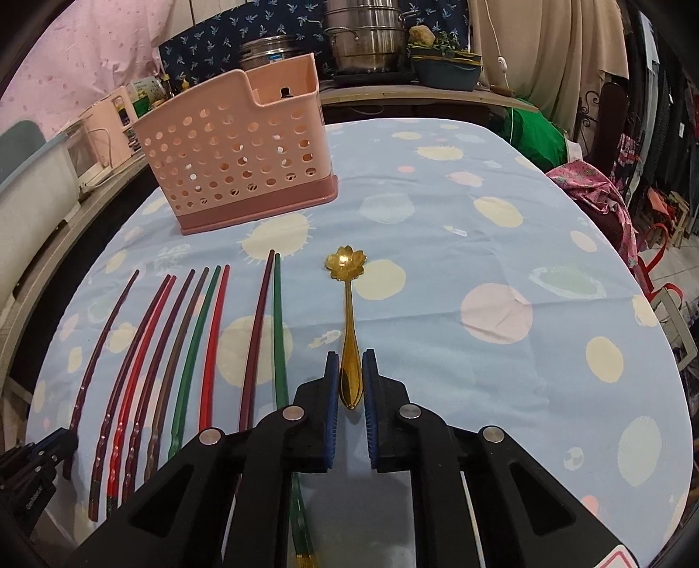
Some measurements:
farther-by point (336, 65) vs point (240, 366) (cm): 55
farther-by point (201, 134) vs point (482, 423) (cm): 7
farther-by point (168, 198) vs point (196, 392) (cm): 9
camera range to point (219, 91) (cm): 15
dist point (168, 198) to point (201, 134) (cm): 9
